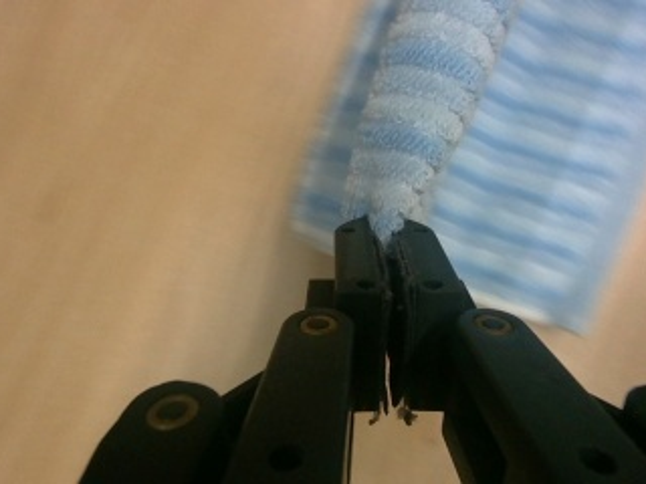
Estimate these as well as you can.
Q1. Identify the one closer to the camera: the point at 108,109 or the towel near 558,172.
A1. Closer: the towel near 558,172

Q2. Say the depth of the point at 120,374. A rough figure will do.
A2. The camera is 23 cm from the point at 120,374.

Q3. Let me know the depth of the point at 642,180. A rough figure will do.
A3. 18 cm, roughly.

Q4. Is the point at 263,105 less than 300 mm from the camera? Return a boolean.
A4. true

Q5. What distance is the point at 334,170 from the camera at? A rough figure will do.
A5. Close to 21 cm.

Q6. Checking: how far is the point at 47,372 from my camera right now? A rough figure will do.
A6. Around 24 cm.

